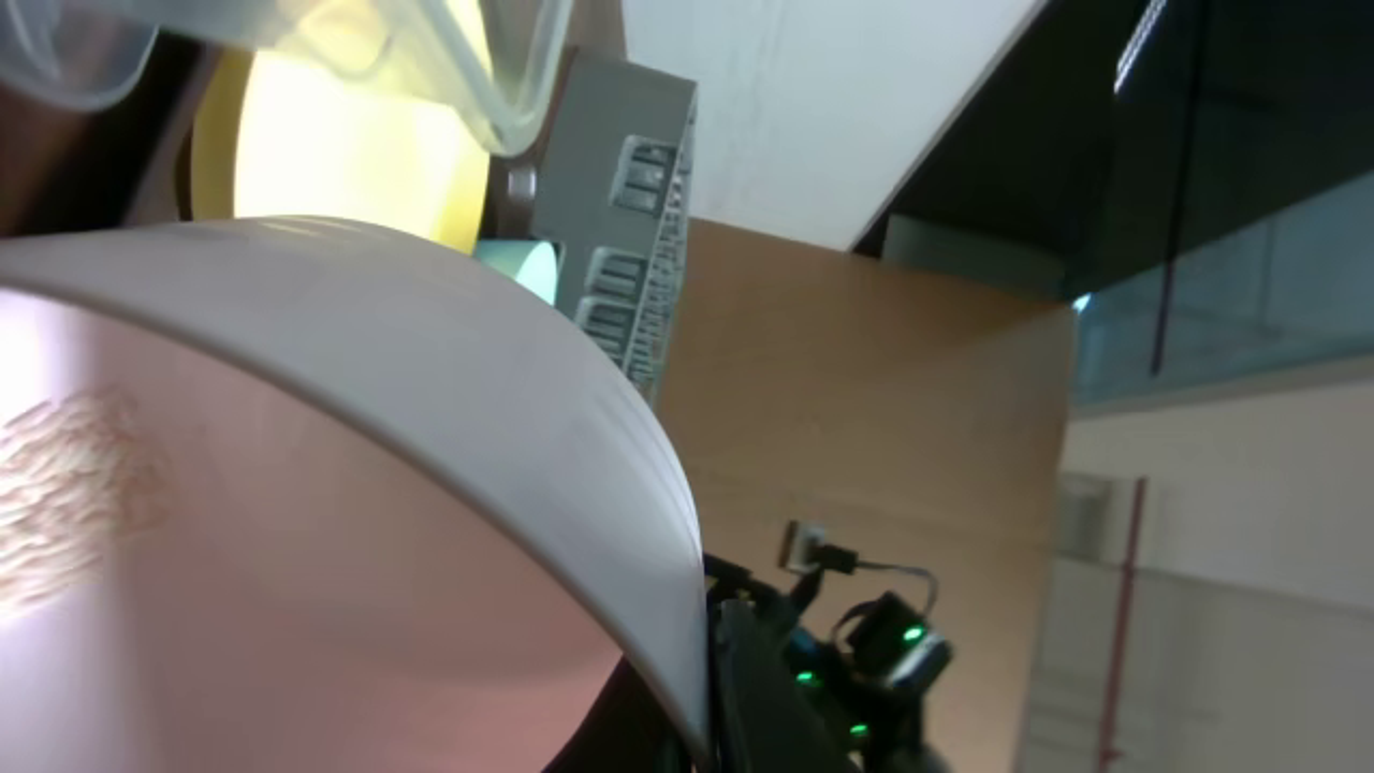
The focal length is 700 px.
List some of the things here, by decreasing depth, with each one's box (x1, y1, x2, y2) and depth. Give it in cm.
- yellow round container: [191, 52, 489, 253], 21.9 cm
- clear plastic container: [0, 0, 157, 110], 15.1 cm

